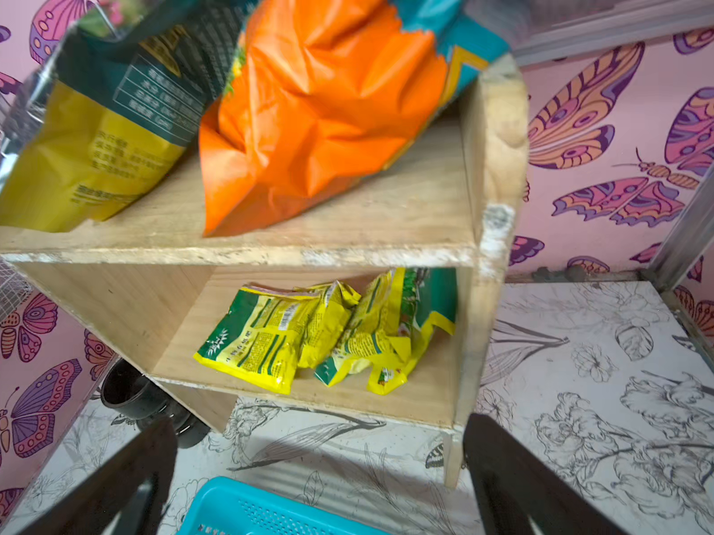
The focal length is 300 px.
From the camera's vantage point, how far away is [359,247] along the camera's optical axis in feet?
0.499

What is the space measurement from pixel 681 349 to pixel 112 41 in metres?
0.757

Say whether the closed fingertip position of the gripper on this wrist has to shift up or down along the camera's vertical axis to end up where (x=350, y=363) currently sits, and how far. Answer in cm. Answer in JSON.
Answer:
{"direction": "down", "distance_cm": 4.4}

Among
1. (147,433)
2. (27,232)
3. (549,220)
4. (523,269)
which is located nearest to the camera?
(147,433)

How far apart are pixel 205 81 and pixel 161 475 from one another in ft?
0.750

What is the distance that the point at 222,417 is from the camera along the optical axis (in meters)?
0.529

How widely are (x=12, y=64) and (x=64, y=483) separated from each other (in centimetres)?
71.7

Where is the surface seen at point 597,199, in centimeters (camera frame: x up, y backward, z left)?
(10.8, -55.4, -39.8)

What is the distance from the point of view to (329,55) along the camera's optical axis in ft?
0.347

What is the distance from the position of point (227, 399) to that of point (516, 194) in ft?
1.882

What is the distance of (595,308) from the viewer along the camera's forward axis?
0.583 metres

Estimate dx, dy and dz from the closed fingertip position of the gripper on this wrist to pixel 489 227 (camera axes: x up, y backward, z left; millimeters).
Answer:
(65, -36, -64)

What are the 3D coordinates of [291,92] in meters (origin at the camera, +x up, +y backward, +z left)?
(0.064, -0.115, 0.026)

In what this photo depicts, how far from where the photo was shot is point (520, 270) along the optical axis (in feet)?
2.215

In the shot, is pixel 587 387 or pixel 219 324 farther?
pixel 587 387

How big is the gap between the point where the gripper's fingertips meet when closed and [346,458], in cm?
44.5

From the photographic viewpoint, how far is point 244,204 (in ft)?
0.453

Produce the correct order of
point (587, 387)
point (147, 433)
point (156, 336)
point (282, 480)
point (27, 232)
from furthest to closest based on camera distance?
1. point (587, 387)
2. point (282, 480)
3. point (156, 336)
4. point (27, 232)
5. point (147, 433)

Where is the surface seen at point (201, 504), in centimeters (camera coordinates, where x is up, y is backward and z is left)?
(-28.2, -36.8, 19.8)

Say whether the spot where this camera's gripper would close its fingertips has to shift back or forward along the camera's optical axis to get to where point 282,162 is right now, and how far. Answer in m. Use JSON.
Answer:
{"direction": "forward", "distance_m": 0.032}

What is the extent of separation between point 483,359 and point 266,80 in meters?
0.187

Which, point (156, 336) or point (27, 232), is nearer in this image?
point (27, 232)

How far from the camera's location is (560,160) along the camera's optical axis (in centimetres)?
51.6

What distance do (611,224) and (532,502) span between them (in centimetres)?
65.8

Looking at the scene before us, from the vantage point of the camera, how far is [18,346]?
0.541 m

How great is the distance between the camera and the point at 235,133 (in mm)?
134

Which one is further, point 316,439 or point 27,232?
point 316,439
